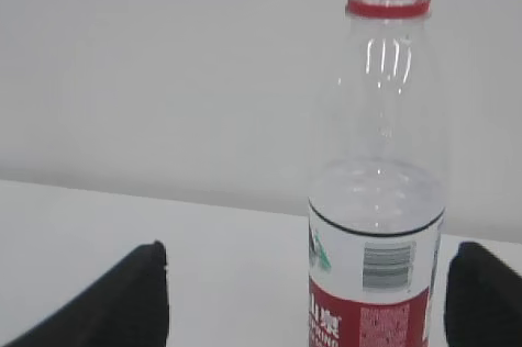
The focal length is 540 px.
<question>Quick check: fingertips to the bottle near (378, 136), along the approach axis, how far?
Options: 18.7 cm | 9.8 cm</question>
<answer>9.8 cm</answer>
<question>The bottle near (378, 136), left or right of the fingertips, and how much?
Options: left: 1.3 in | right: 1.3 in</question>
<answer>right: 1.3 in</answer>
